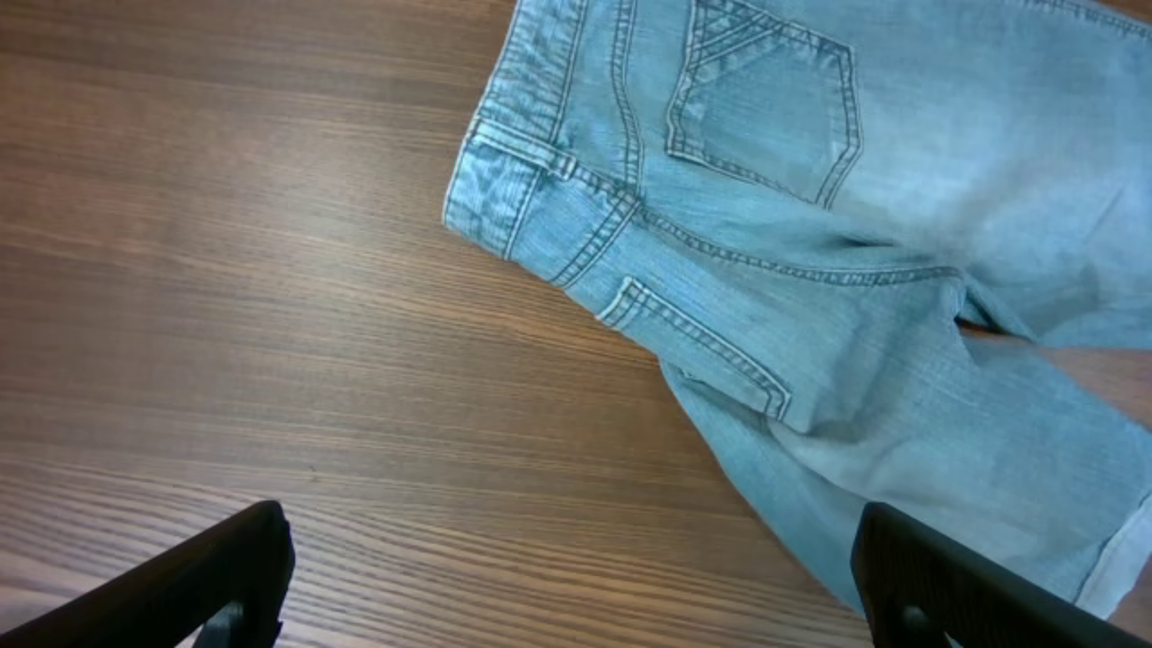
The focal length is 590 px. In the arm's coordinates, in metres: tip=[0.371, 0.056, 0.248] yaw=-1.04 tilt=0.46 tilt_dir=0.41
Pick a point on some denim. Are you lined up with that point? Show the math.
Denim: at (801, 179)
Spot straight below the gripper: (550, 380)
Gap right in the picture ≈ 0.155 m
Gap up in the picture ≈ 0.126 m
Picture right, in the arm's axes = (cos(yaw), sin(yaw)) = (cos(-1.04), sin(-1.04)) = (0.506, -0.862)
Picture up, in the arm's axes = (-sin(yaw), cos(yaw)) = (0.862, 0.506)
Move = gap right × picture right + gap up × picture up = 0.155 × (0.506, -0.862) + 0.126 × (0.862, 0.506) = (0.187, -0.070) m
New position = tip + move = (0.371, 0.056) + (0.187, -0.070) = (0.558, -0.014) m
Length of the move = √(0.187² + (-0.070)²) = 0.200 m
Lined up (within 0.02 m)? 0.200 ≥ 0.02, so no
